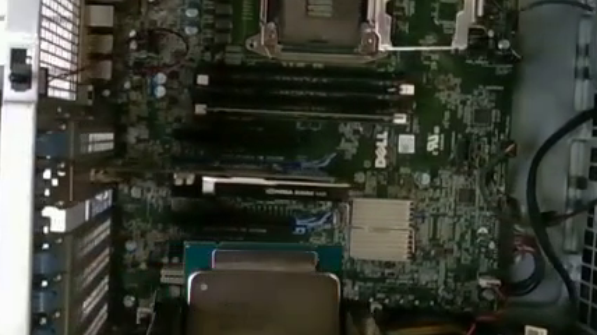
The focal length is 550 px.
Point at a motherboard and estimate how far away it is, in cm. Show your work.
Position in the image: (317, 64)
Endpoints: (110, 99), (509, 99)
Size in pixels = 509 − 110 = 399 px
Physical size ≈ 29.2 cm
Depth = focal length × physical size ÷ size in pixels = 550 × 29.2 ÷ 399 = 40.3 cm
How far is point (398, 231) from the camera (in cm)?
40.0
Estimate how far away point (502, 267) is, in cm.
40.4
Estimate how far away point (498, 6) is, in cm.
39.8
